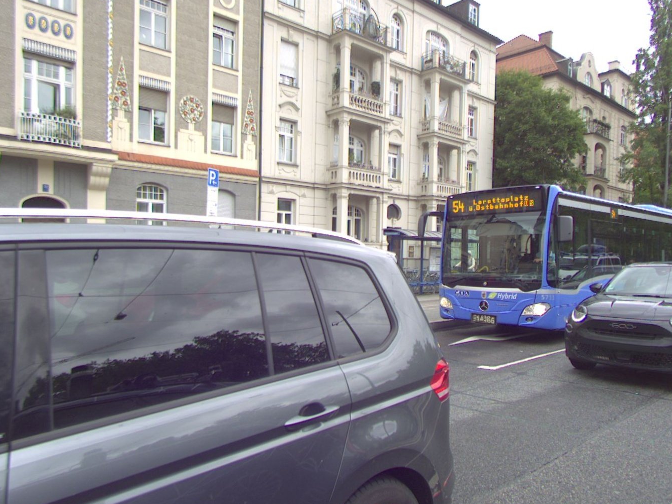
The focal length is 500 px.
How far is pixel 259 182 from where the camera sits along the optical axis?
23506 mm

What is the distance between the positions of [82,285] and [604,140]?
178 feet

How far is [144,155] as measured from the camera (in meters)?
19.7

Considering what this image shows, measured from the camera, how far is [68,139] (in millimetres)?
16805

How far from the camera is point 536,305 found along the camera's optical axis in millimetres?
9450

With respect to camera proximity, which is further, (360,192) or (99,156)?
(360,192)

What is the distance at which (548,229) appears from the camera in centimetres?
928

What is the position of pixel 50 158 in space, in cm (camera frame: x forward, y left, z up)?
(1745, 1022, 321)

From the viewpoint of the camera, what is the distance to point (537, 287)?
9233 millimetres

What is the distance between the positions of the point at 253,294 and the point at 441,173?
32112 mm

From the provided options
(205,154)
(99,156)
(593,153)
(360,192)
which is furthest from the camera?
(593,153)

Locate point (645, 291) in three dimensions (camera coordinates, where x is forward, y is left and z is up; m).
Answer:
(7.01, -4.21, -0.52)

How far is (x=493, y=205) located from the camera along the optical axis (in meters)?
10.2

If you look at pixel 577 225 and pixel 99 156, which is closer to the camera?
pixel 577 225

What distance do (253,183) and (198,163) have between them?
2928 millimetres

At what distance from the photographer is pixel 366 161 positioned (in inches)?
1121

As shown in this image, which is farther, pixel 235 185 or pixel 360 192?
pixel 360 192

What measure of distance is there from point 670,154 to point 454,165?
18781mm

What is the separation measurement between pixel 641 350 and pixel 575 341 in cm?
77

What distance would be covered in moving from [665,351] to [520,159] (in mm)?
32604

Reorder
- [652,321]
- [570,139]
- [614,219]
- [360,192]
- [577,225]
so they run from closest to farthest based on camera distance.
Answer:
[652,321], [577,225], [614,219], [360,192], [570,139]

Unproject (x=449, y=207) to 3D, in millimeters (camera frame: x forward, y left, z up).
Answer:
(10979, -2455, 920)

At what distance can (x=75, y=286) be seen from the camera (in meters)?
1.58
